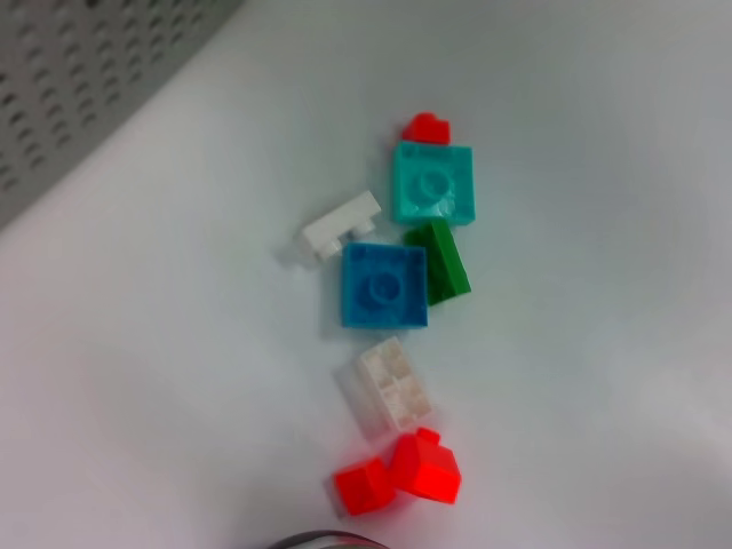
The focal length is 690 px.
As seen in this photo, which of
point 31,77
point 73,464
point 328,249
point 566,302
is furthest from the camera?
point 566,302

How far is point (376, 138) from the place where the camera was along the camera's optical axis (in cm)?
28.5

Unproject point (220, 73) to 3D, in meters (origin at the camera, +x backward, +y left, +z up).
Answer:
(-0.272, 0.054, 0.080)

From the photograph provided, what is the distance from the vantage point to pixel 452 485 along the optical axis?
0.234 m

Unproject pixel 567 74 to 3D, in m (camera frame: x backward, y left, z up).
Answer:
(-0.316, -0.094, 0.092)

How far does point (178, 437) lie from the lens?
0.240 meters

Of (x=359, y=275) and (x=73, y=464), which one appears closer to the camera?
(x=73, y=464)

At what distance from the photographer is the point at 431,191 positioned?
0.280 metres

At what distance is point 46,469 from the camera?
22.7 centimetres

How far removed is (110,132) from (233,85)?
53mm

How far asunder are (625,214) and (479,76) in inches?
3.47

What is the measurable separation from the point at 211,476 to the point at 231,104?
13.9 cm

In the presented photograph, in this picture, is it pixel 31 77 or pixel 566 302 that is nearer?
pixel 31 77

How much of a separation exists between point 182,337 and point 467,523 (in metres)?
0.126

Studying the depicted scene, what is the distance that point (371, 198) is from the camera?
26.5 cm

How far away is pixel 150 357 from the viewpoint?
24.3 cm

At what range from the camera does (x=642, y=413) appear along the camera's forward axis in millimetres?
291

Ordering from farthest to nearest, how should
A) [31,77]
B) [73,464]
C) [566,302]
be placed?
[566,302] > [73,464] > [31,77]

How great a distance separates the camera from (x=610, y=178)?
0.311 m

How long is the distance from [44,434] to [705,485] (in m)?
0.256

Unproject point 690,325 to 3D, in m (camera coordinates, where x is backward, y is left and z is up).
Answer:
(-0.306, -0.144, -0.020)

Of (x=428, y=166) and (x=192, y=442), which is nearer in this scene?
(x=192, y=442)

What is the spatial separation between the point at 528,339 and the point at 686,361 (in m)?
0.074
